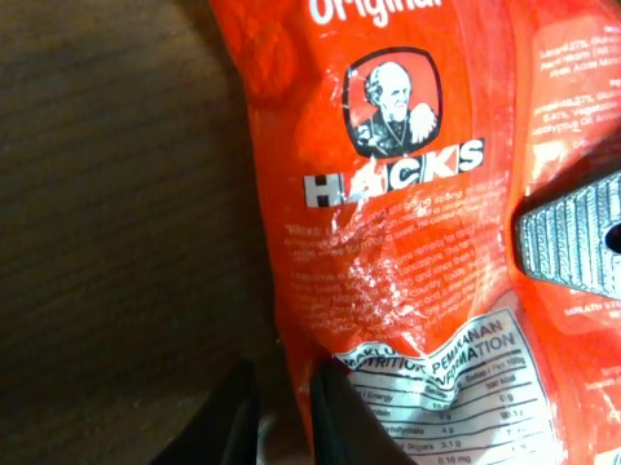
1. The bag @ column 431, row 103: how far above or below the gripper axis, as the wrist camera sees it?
That's 5.9 cm up, gripper frame.
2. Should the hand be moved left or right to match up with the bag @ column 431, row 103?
My answer: right.
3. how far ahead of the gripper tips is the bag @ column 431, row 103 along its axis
About 1.3 cm.
